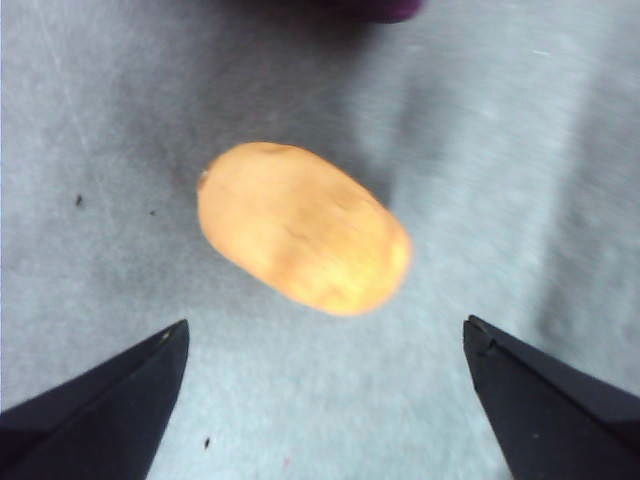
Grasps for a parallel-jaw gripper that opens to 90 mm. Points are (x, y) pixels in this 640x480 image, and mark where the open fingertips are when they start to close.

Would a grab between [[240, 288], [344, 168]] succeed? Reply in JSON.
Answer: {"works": true}

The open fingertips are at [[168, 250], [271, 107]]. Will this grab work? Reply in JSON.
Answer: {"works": false, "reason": "slips"}

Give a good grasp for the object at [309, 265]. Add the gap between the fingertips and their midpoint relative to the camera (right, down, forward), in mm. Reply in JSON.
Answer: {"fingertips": [[250, 305], [344, 157]], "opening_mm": 77, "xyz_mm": [-12, -5, 197]}

